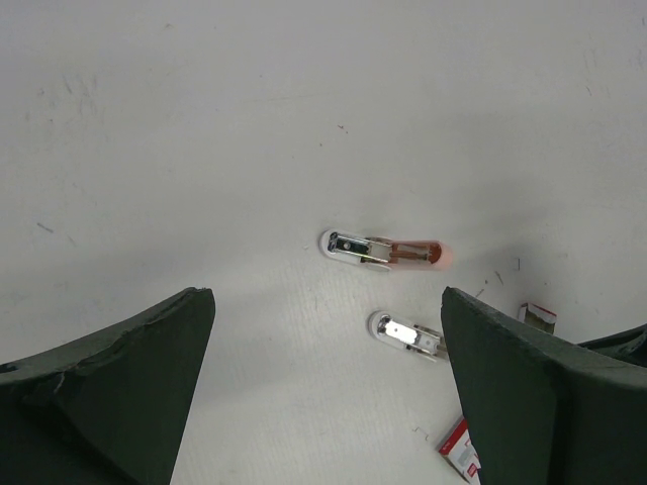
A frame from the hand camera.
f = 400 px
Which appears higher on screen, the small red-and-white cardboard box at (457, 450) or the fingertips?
the fingertips

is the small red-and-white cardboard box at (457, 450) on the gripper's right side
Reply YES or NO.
YES

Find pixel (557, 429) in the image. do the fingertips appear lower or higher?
higher

